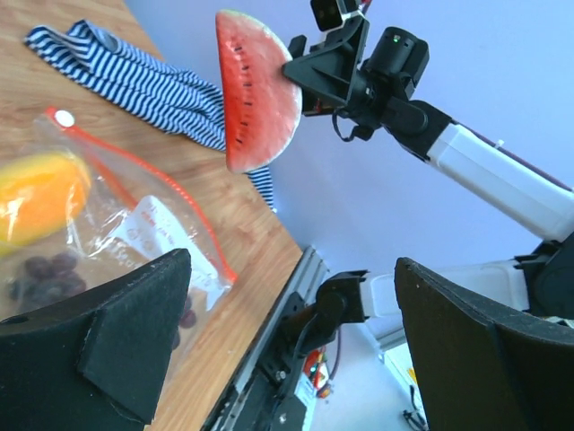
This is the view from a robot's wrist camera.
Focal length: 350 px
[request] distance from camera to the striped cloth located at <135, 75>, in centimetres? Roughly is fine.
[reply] approx. 54cm
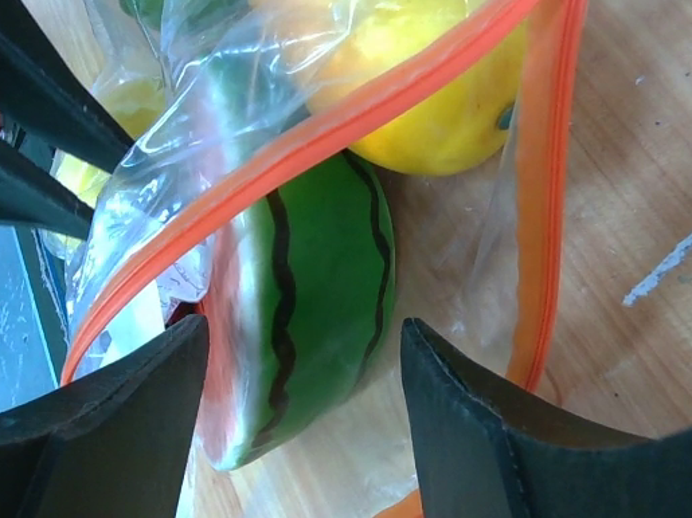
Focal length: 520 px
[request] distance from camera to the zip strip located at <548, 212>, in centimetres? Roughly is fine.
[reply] approx. 14cm
